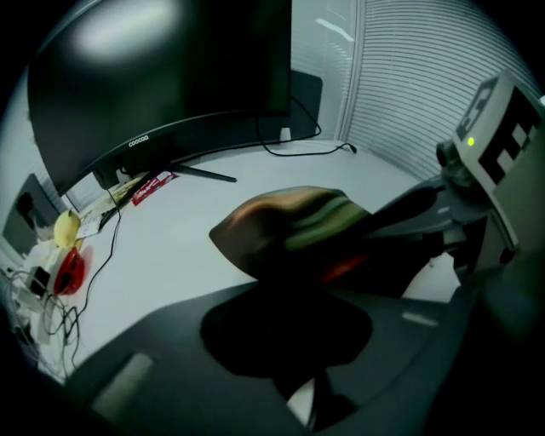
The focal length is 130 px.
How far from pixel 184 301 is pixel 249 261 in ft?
0.28

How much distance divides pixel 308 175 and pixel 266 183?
92 mm

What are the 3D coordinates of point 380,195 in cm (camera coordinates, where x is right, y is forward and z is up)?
(21.9, 22.3, 4.6)

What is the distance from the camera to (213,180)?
0.24 metres

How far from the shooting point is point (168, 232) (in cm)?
14.5

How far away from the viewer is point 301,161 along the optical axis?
311mm

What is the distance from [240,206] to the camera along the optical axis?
17.0cm

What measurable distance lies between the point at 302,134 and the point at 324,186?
32.0 centimetres

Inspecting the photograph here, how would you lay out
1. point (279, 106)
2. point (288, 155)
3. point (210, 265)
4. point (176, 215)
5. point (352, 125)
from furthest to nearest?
point (352, 125) > point (288, 155) > point (279, 106) > point (176, 215) > point (210, 265)

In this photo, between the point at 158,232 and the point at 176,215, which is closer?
the point at 158,232

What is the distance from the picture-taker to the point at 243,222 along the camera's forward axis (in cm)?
15.1

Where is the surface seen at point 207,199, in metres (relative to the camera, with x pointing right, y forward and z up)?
(-0.110, 0.193, 0.029)

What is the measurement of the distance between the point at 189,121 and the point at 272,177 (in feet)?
0.60

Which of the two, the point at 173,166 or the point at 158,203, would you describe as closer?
the point at 158,203

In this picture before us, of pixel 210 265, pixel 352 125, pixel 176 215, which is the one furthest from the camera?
pixel 352 125

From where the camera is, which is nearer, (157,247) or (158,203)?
(157,247)

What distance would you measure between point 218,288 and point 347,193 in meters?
0.25

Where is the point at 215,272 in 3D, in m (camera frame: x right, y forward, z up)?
(-0.060, 0.117, -0.055)

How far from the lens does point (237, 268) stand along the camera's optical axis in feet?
0.43

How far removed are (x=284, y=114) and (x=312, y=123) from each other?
26.0 centimetres

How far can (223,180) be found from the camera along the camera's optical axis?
23.4cm

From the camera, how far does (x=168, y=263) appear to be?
0.12m

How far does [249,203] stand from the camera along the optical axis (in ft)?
0.56
